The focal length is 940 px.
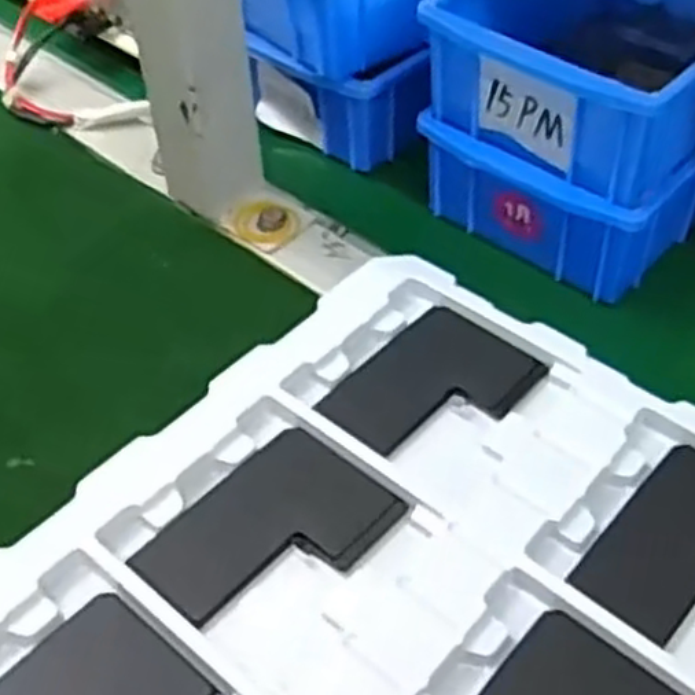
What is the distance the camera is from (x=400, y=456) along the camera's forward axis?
40.0 centimetres

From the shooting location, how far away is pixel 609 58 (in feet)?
1.755

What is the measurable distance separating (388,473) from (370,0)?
25.1 centimetres

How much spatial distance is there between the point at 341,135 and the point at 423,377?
18.8 cm

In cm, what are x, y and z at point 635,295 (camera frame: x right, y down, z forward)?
(19.4, -3.5, 62.7)

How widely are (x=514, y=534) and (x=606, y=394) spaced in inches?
3.39

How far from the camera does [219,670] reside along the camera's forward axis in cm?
33.6

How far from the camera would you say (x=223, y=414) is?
0.413 meters

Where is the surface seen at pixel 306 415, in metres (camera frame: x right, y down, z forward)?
(-0.018, 0.030, 0.416)

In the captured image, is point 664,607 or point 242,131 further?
point 242,131

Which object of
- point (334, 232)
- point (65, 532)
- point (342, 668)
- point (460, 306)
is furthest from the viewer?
point (334, 232)

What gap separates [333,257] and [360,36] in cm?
11.9

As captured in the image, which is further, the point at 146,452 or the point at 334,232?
the point at 334,232

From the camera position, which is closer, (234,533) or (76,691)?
(76,691)

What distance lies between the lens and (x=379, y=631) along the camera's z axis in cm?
34.0

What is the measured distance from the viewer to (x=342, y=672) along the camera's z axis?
0.331 m

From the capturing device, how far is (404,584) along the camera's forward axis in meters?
0.354

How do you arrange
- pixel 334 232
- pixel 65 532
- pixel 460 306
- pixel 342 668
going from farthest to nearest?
pixel 334 232 > pixel 460 306 > pixel 65 532 > pixel 342 668

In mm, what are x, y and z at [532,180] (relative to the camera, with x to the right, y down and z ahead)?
(91, -82, 460)

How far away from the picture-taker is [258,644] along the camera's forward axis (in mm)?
342

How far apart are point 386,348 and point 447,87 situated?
0.138 m

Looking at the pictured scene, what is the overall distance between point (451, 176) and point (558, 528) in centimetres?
21.1

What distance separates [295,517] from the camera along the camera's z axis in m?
0.383
